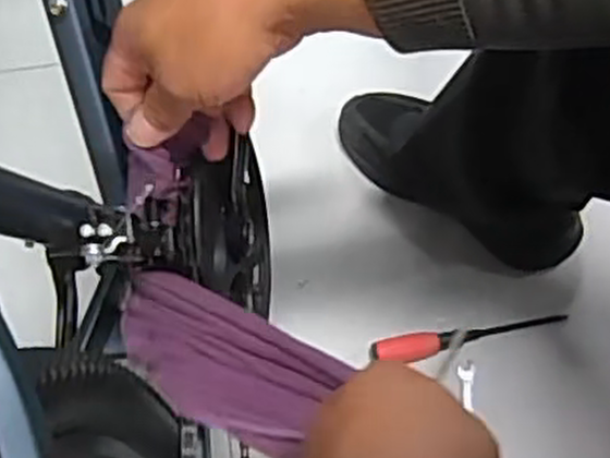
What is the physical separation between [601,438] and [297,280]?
0.332 metres

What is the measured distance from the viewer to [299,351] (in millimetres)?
487

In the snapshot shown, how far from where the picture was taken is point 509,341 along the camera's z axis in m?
0.866

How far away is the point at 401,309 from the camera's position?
88.5 centimetres

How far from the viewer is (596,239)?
90.1 cm

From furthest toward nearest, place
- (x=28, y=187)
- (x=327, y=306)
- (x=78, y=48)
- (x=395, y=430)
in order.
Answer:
(x=327, y=306) → (x=78, y=48) → (x=28, y=187) → (x=395, y=430)

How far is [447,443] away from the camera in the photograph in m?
0.339

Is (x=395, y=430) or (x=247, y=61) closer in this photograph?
(x=395, y=430)

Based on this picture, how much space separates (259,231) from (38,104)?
459mm

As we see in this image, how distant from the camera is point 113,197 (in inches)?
22.08

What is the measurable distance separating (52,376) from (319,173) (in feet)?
1.889

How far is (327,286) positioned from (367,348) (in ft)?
0.267

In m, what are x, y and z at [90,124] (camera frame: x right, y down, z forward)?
(-0.135, -0.065, 0.546)

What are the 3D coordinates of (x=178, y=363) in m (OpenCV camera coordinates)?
(-0.072, 0.077, 0.494)

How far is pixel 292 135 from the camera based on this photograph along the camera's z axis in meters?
0.959

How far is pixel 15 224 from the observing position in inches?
16.79

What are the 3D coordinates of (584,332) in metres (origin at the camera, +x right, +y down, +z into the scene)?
(0.282, 0.104, 0.878)

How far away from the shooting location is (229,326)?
19.33 inches

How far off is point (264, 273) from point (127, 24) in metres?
0.251

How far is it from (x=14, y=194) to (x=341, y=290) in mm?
518

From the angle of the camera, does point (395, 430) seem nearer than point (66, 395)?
Yes

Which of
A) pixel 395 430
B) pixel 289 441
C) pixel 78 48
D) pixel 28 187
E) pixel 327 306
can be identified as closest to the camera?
pixel 395 430

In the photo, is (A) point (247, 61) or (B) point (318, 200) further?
(B) point (318, 200)
